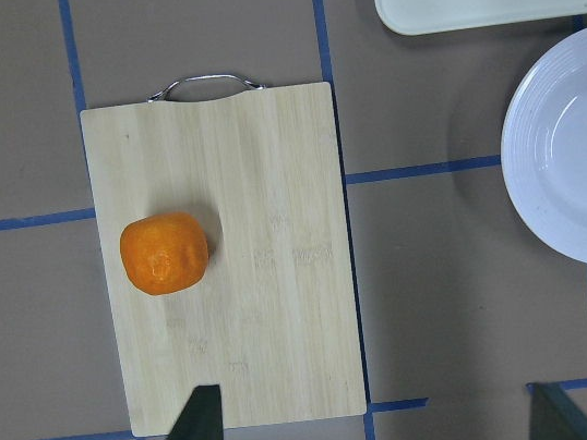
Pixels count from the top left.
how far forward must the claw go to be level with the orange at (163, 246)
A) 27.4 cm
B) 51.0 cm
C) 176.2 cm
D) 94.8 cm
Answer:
A
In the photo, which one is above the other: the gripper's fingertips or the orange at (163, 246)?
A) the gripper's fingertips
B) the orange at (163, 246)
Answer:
B
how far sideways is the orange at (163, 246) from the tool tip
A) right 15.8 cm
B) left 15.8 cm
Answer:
B
